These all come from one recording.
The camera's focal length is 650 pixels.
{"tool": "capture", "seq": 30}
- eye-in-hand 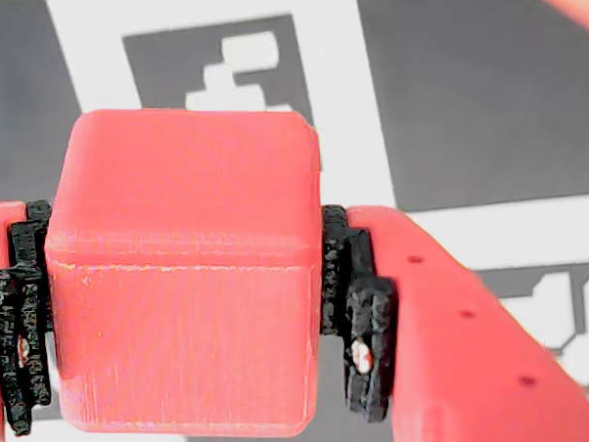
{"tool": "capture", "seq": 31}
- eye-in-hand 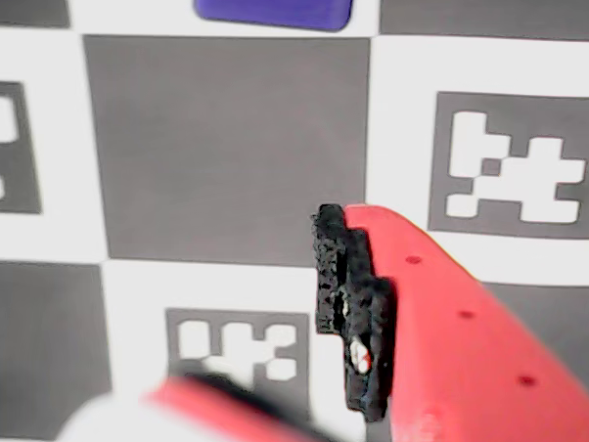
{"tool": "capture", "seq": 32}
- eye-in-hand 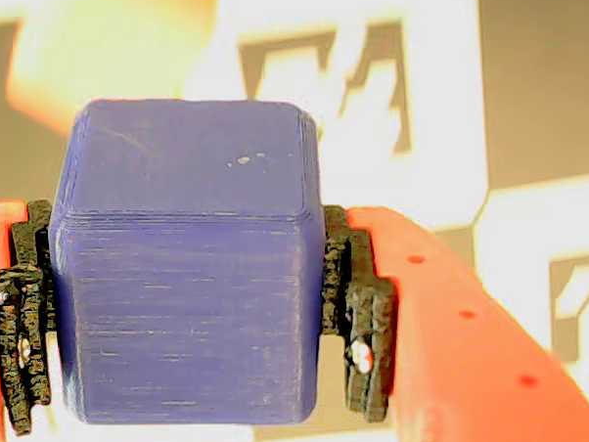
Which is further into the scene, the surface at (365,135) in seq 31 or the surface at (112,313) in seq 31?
the surface at (112,313) in seq 31

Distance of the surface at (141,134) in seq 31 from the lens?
25.2cm

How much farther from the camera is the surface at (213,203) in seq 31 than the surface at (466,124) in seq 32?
10.0cm

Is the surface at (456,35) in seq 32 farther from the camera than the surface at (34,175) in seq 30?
no

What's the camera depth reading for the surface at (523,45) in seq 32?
15.4cm

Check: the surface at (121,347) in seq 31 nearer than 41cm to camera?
yes

